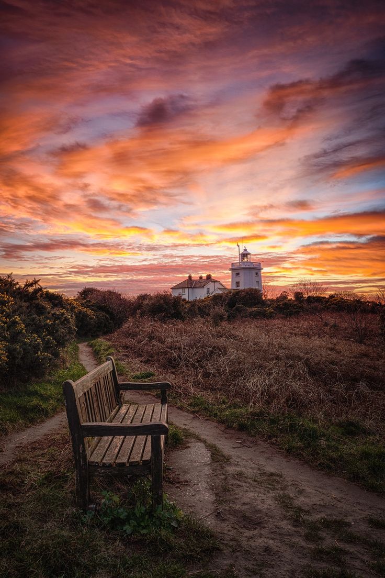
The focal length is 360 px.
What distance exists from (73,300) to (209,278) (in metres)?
39.0

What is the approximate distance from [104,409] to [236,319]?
1821 centimetres

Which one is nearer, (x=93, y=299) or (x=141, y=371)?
(x=141, y=371)

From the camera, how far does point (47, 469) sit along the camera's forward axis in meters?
4.42

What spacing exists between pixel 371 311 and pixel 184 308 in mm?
10704

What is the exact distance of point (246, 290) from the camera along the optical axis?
2809cm

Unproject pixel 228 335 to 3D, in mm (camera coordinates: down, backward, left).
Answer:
(1677, -12797, -1284)

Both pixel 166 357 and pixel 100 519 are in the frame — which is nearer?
pixel 100 519

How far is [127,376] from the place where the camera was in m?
9.57

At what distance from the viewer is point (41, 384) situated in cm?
812

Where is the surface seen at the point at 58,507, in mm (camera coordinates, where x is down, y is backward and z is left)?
(2209, -3613, 1352)

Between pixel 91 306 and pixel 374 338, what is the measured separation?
52.6 feet

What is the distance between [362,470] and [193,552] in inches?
107

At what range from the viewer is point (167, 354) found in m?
11.1

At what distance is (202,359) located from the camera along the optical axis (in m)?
10.1

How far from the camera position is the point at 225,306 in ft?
85.5

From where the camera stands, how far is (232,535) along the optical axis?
3391 millimetres

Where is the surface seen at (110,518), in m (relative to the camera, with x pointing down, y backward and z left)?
(2.22, -3.46, 0.80)

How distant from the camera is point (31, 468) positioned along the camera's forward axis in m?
4.47

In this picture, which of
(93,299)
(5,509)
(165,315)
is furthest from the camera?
(93,299)

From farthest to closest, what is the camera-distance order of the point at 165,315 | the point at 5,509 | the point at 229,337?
the point at 165,315 > the point at 229,337 > the point at 5,509

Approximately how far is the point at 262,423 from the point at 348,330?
11771mm

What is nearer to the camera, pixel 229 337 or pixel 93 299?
pixel 229 337
